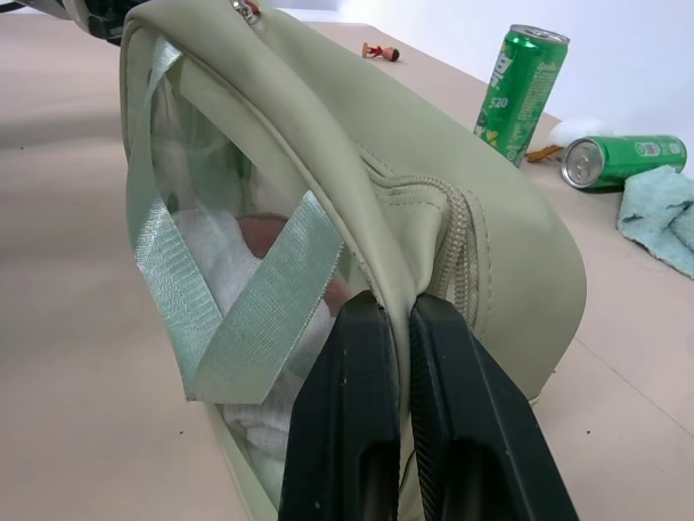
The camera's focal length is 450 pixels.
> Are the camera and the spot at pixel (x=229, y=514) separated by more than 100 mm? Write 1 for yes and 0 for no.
1
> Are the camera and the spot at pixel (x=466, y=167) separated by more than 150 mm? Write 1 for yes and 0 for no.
0
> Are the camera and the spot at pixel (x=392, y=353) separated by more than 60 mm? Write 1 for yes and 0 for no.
1
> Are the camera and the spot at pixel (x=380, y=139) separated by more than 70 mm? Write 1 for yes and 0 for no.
1
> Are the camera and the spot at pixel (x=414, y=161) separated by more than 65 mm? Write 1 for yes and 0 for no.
1
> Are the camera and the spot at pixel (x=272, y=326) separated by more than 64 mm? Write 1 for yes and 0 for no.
1
